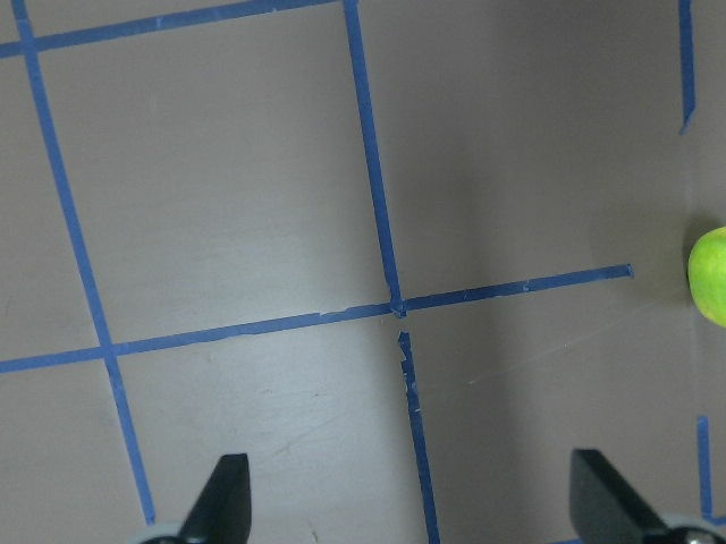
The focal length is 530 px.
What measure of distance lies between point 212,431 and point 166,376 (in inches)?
2.39

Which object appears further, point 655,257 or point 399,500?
point 399,500

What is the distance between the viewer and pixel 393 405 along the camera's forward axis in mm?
443

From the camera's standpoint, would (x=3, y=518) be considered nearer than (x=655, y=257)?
No

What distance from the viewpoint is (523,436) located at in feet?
1.47

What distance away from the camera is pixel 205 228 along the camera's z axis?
41.6 cm

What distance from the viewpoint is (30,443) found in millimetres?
446

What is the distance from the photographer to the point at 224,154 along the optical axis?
1.332ft

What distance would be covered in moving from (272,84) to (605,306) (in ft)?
1.04

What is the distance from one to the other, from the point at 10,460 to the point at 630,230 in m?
0.55

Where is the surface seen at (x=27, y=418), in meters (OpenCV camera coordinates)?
(-0.285, 0.122, 0.442)

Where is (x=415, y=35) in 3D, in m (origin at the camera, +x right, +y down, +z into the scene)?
(0.037, -0.178, 0.392)

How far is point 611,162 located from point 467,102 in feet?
0.40

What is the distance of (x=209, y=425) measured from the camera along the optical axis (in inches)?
17.51

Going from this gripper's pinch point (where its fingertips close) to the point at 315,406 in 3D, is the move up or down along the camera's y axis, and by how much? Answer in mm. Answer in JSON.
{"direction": "down", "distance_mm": 54}

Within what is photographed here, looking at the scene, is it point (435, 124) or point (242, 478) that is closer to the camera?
point (242, 478)

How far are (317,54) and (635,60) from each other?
240 mm

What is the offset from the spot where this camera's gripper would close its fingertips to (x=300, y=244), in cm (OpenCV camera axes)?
(-6.5, -8.1, 25.9)

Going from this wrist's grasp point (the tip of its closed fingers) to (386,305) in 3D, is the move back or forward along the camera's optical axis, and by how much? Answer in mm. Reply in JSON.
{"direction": "forward", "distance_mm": 268}

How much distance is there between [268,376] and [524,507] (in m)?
0.25

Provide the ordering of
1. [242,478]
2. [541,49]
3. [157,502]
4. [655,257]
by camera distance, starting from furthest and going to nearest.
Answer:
[157,502]
[655,257]
[541,49]
[242,478]

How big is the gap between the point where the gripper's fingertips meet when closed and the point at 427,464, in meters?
0.31

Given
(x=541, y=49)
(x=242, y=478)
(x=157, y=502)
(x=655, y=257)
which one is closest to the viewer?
(x=242, y=478)

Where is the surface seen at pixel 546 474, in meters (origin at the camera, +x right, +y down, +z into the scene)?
(0.156, 0.174, 0.456)

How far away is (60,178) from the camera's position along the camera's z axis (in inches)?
16.06

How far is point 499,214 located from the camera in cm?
41.6

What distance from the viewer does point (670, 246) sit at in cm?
42.1
